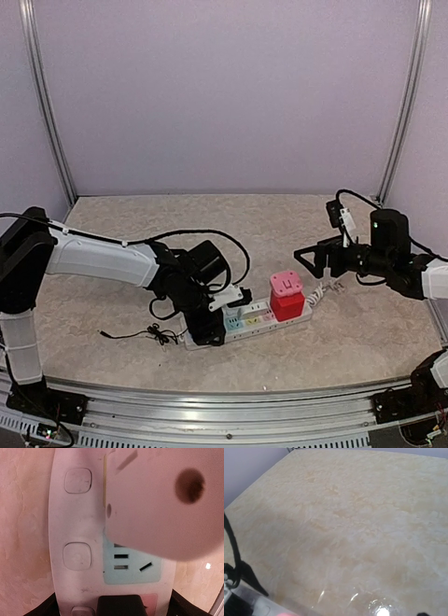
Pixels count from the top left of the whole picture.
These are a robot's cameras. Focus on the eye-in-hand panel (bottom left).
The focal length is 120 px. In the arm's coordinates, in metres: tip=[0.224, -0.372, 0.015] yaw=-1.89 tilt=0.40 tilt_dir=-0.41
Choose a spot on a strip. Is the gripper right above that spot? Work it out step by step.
Strip: at (75, 521)
Spot straight below the gripper: (113, 589)
Offset right in the image ≈ -0.020 m
Offset up in the image ≈ 0.059 m
Image right, in the arm's axes = (cos(yaw), sin(yaw)) = (cos(-1.89), sin(-1.89)) = (-0.314, -0.949)
Image up, in the arm's axes = (-sin(yaw), cos(yaw)) = (0.949, -0.314)
Move = offset right × image right + offset up × image up = -0.020 × (-0.314, -0.949) + 0.059 × (0.949, -0.314) = (0.062, 0.000) m
New position = tip + move = (0.224, -0.372) + (0.062, 0.000) = (0.286, -0.372) m
Distance to move = √(0.062² + 0.000²) = 0.062 m
Lined up (within 0.02 m)? 0.062 ≥ 0.02, so no
